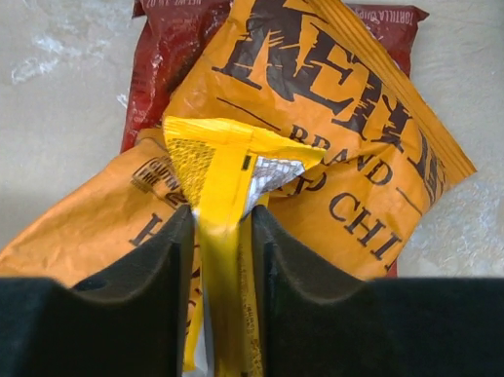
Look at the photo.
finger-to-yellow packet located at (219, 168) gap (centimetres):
1.9
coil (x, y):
no coil visible
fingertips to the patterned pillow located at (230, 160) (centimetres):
not in view
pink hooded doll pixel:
not in frame
